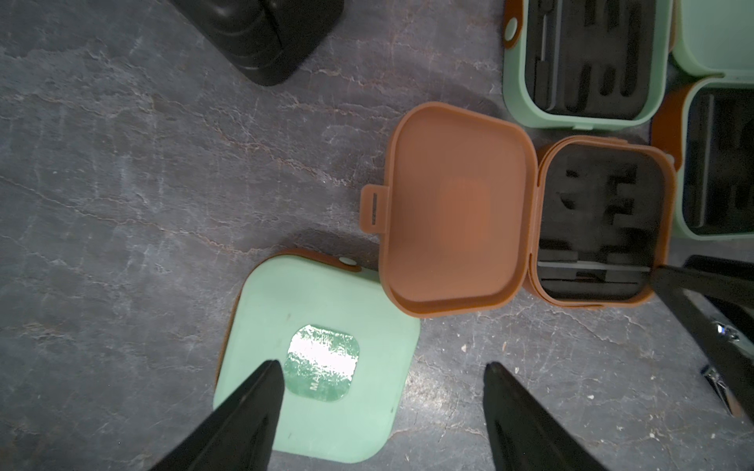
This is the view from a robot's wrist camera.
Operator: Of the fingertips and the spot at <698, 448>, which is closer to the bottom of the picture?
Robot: the spot at <698, 448>
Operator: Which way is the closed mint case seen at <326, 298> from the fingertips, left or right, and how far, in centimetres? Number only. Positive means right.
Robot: -3
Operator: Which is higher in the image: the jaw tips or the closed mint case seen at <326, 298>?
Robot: the closed mint case seen at <326, 298>
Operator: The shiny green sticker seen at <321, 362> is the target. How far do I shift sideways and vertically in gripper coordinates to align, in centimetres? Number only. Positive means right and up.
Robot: [-3, -5]
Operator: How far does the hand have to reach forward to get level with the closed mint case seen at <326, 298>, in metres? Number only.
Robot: 0.06
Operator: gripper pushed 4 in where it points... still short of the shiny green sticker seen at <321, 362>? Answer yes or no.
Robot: no
